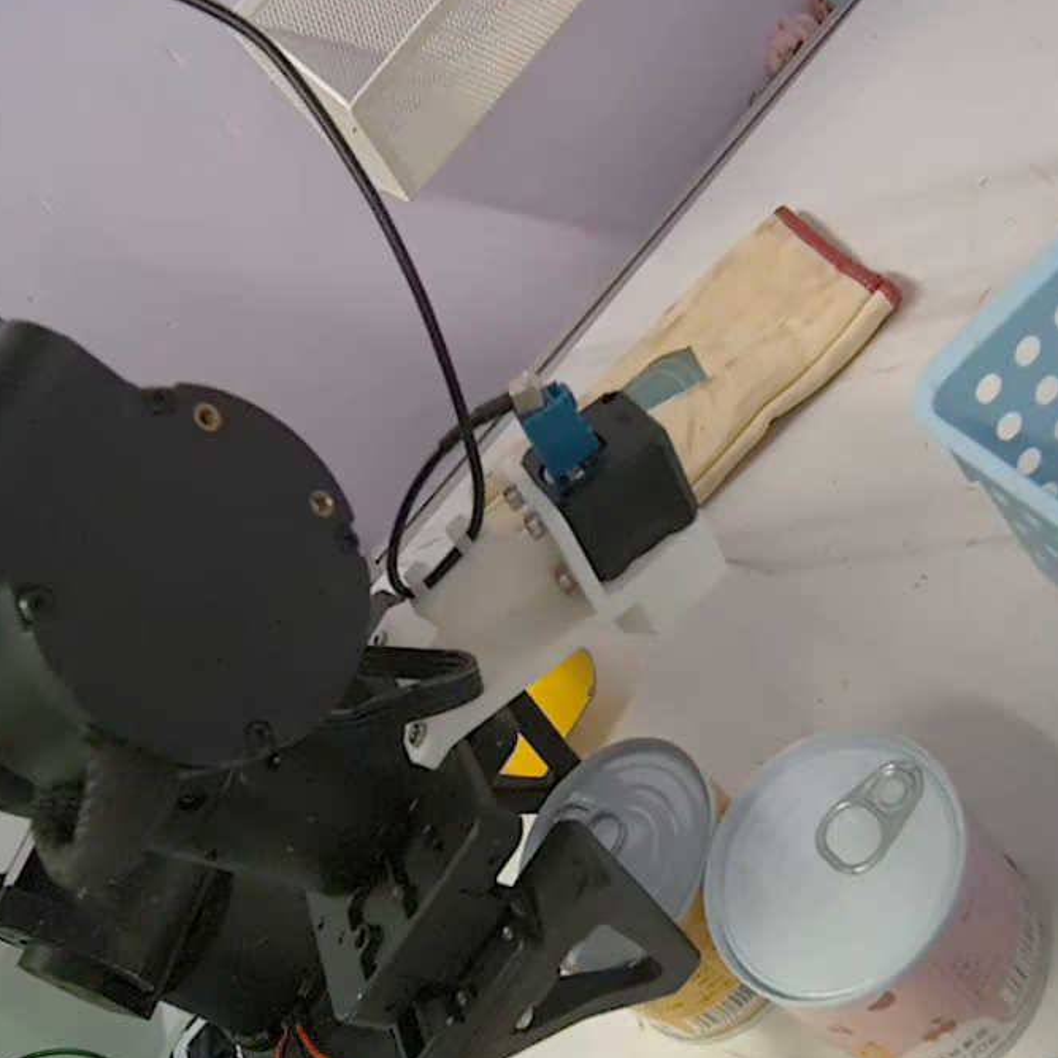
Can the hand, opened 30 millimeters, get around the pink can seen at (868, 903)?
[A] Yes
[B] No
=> B
